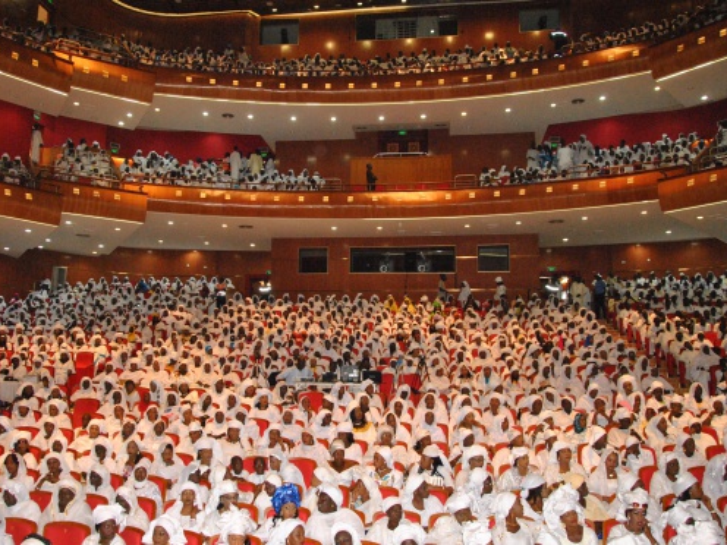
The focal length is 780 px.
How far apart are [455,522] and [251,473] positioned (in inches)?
90.0

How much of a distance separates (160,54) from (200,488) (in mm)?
19101

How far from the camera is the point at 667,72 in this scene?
18519mm

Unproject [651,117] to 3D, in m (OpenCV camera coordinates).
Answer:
(8.10, -4.36, 22.21)

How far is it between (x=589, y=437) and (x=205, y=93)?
51.3 ft

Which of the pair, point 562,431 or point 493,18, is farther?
point 493,18

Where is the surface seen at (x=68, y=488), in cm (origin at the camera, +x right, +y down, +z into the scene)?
(-239, 175, 623)

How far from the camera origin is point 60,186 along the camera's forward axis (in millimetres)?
17679

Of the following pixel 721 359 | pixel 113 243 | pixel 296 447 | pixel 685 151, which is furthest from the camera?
pixel 113 243

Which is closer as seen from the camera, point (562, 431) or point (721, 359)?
point (562, 431)

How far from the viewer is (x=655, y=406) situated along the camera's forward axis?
9239 mm

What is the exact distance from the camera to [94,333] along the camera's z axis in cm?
1489

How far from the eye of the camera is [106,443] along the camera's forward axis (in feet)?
25.0

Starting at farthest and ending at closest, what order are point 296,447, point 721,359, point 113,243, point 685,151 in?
1. point 113,243
2. point 685,151
3. point 721,359
4. point 296,447

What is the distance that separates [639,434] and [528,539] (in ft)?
11.5

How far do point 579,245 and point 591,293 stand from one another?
417 cm

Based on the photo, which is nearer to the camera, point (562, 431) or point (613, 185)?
point (562, 431)

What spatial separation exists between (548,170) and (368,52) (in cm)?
853

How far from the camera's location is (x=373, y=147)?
2413 centimetres

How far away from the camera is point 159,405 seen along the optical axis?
405 inches

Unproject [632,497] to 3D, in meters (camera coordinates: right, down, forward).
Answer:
(2.03, 1.70, 5.95)

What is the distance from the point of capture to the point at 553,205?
19.1 metres

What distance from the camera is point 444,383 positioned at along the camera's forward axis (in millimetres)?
11712
